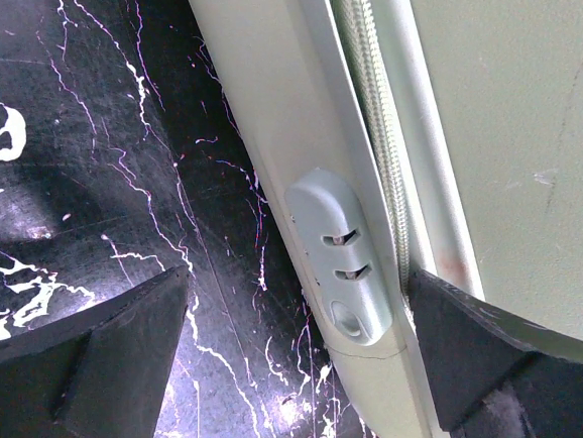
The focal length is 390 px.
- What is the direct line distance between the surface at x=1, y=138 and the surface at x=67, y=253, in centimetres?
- 5.0 cm.
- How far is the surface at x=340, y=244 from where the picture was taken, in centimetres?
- 14.6 cm.
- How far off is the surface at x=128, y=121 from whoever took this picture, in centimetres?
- 18.1 cm.
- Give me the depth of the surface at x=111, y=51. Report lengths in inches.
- 6.9 in.
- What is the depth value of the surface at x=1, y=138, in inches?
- 5.9 in.
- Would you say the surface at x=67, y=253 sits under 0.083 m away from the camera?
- No.
